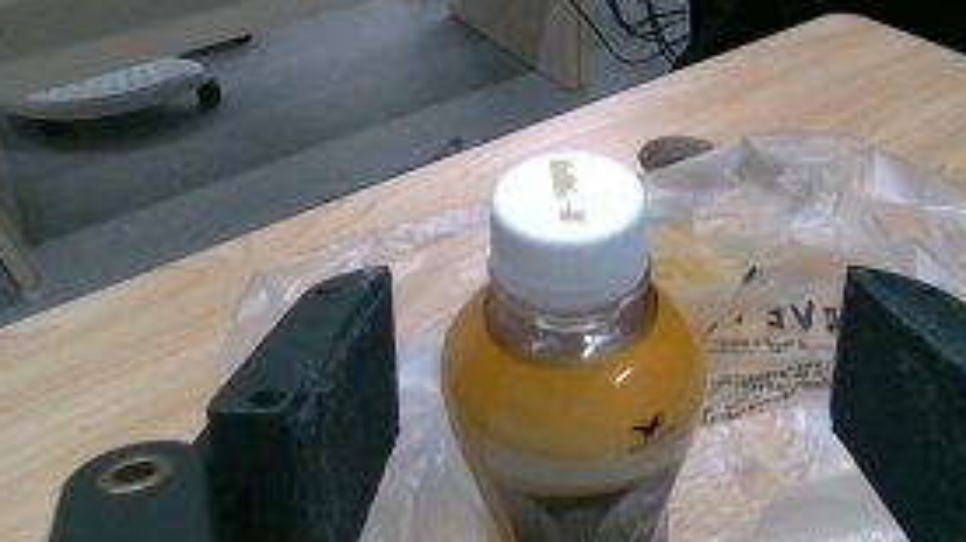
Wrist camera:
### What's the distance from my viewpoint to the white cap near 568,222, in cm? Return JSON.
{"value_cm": 13.5}

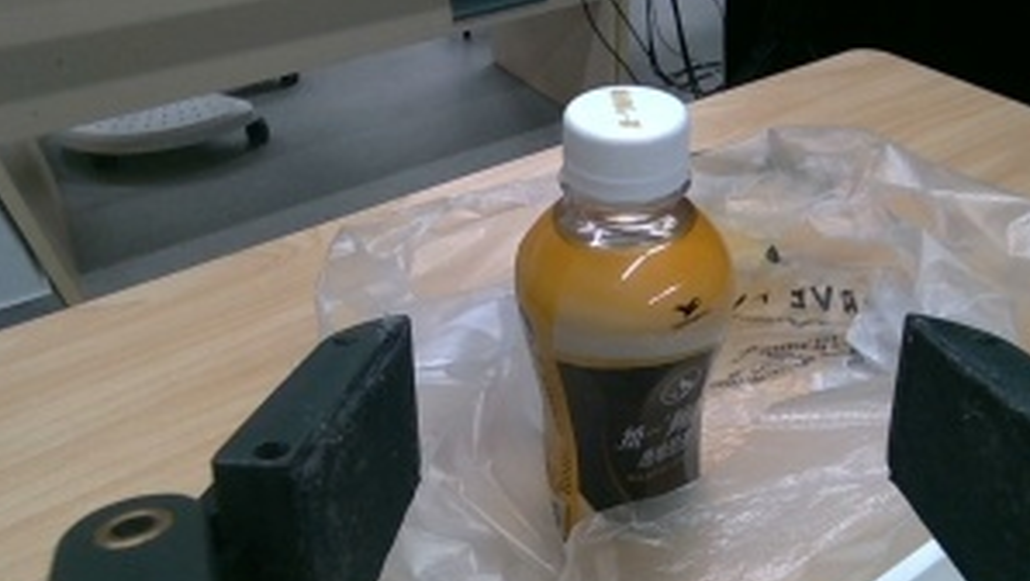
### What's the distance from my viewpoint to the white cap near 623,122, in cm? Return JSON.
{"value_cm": 16.9}

